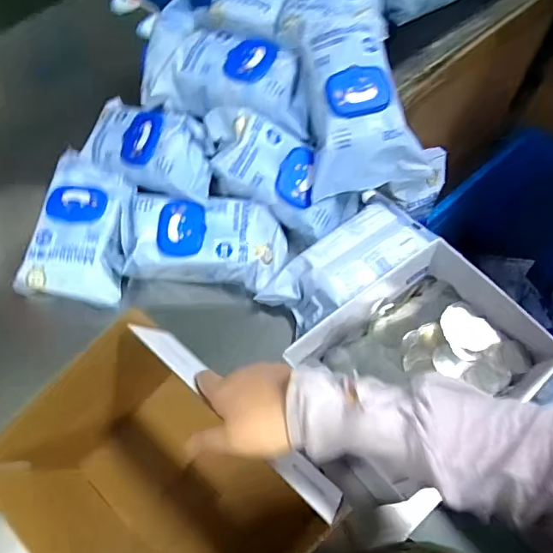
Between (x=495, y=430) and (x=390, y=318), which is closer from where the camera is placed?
(x=495, y=430)

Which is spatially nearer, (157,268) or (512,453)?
(512,453)

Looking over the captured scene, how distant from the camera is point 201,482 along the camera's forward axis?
1.907 feet

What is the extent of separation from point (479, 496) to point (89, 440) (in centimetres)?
43.6

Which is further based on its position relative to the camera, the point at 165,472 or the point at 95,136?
the point at 95,136

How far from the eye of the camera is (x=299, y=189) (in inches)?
26.79

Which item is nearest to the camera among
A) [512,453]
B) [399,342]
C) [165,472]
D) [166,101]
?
[512,453]

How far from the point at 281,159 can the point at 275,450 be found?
17.72 inches

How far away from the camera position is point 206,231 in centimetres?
67.7

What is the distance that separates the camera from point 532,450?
0.996 ft

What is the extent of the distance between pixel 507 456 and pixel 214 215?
488 millimetres

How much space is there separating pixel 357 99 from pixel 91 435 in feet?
1.764

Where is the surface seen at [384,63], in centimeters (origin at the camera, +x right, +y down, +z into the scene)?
(14.8, -29.1, 68.1)

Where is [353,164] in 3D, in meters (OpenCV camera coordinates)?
(0.104, -0.152, 0.667)

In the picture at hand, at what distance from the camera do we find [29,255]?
66.3cm

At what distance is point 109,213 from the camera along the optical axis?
2.301ft

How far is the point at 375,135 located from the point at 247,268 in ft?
0.804

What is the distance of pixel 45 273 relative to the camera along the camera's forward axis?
657mm

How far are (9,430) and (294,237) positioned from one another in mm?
470

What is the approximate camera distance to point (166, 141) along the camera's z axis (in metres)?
0.681

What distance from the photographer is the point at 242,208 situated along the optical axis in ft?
2.282

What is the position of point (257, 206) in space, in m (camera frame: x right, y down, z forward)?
(-0.027, -0.101, 0.702)

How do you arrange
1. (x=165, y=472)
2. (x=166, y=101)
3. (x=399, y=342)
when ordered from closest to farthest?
1. (x=165, y=472)
2. (x=399, y=342)
3. (x=166, y=101)
